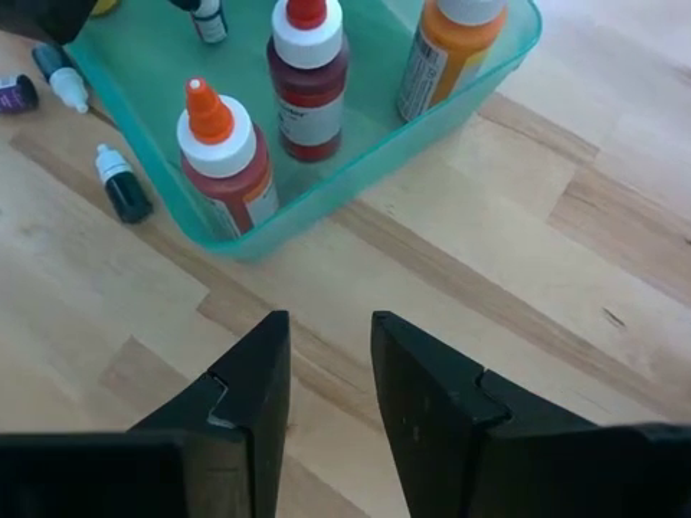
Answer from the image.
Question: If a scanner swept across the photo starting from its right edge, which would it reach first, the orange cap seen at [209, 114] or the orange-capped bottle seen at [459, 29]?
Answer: the orange-capped bottle

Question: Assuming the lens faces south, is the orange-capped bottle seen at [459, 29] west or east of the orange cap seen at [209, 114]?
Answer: west

